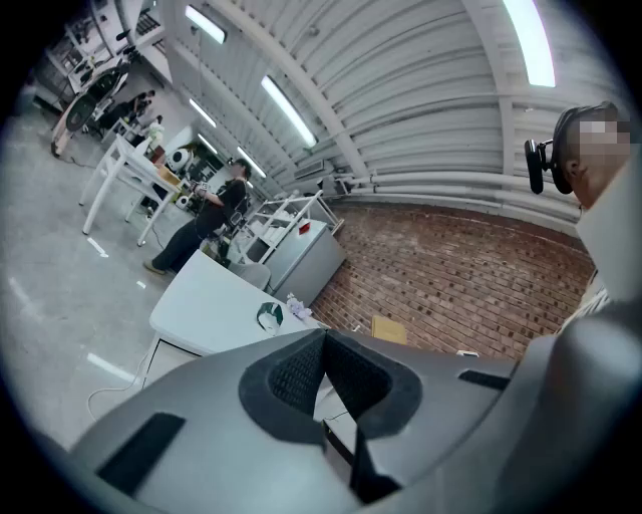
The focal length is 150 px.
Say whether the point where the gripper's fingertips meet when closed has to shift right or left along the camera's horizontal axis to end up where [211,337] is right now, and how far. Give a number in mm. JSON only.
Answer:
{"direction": "left", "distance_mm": 293}

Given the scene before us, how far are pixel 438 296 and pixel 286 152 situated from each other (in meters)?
4.058

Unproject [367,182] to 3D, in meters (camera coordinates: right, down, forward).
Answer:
(0.632, -1.027, 1.987)

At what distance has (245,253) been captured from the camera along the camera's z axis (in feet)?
7.990

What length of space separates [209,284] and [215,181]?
249.59 inches

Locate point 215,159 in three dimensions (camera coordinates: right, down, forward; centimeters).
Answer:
(-406.7, -359.8, 443.7)

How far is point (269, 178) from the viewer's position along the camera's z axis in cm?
460.1

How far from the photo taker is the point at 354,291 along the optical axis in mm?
1593

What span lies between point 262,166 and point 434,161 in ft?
15.718

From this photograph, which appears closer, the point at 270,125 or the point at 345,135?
the point at 345,135

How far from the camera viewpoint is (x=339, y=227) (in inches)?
91.96

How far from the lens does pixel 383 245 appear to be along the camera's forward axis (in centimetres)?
172.7

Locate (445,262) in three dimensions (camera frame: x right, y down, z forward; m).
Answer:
(1.147, 0.076, 1.189)

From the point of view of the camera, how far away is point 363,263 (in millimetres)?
1745

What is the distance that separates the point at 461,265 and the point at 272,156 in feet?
15.082

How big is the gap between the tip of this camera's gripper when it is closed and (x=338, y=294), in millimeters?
1632

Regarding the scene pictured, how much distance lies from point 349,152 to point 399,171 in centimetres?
80.0

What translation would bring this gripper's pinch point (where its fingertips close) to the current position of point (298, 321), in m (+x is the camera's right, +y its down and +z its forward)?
(-0.160, 0.362, 0.770)

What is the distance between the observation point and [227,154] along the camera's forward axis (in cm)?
448.1

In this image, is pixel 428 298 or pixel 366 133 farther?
pixel 366 133

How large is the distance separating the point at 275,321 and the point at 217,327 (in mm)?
224

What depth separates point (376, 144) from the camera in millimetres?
1790

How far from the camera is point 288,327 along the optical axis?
69.9cm

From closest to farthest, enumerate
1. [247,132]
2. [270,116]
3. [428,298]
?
[428,298]
[270,116]
[247,132]

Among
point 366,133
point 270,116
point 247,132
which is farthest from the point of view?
point 247,132

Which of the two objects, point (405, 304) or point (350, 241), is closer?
point (405, 304)

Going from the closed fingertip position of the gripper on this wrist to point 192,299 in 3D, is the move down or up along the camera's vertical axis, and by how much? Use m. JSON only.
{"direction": "down", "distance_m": 0.083}
